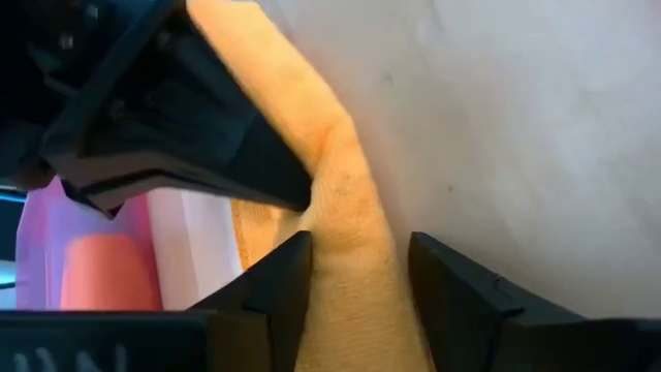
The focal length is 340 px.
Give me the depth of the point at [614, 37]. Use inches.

3.0

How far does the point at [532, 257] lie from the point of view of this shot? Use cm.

8.6

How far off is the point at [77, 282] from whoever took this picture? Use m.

0.224

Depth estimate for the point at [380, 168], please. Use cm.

11.8

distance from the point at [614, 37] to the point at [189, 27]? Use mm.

116

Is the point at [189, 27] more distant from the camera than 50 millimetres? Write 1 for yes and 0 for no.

1

